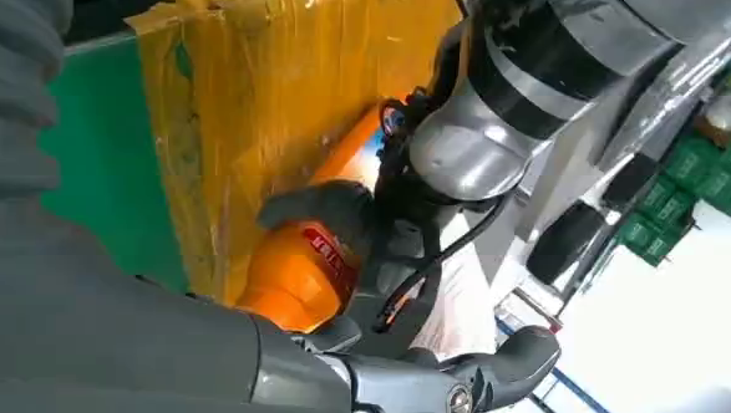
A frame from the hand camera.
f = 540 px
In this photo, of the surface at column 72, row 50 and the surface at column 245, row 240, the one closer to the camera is the surface at column 72, row 50.
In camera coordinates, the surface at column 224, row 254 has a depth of 21 inches.
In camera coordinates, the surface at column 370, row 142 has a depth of 20 inches.
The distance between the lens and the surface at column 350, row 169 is 20 inches.
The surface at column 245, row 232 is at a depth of 20 inches.
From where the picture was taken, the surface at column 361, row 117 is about 21 inches away.
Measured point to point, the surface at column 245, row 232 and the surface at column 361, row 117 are 6 inches apart.
